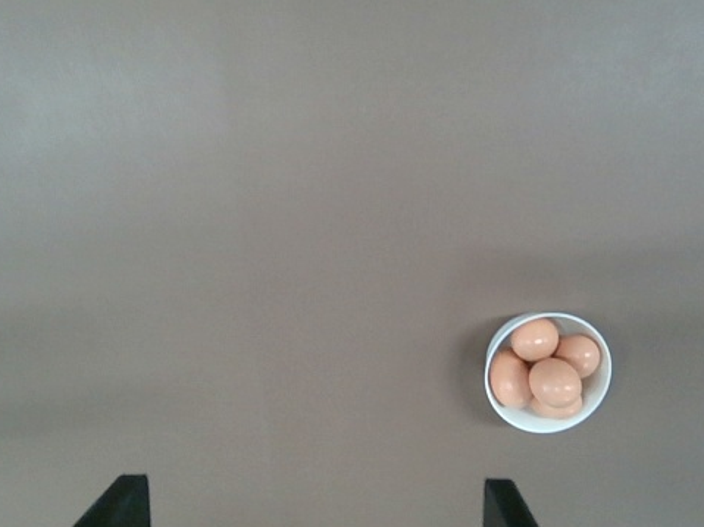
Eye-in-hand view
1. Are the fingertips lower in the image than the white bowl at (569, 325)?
yes
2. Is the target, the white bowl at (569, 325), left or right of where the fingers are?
right
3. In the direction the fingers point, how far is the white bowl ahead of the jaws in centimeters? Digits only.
37.8
